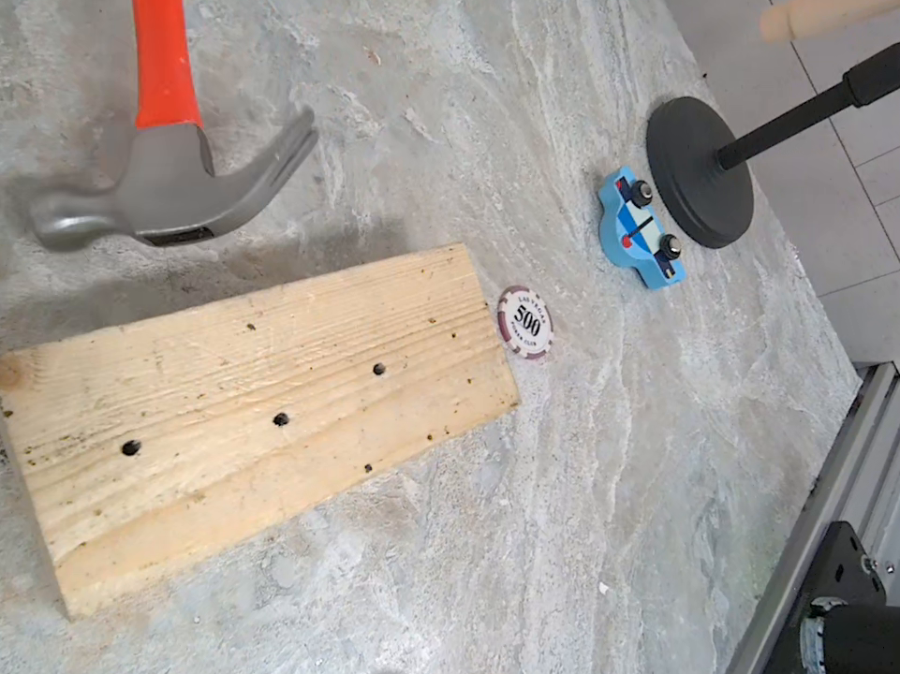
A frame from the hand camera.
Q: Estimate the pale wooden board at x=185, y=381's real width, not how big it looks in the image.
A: Approximately 0.07 m.
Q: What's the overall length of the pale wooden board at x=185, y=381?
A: Approximately 0.19 m.
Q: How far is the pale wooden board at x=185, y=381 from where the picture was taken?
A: Approximately 0.21 m.
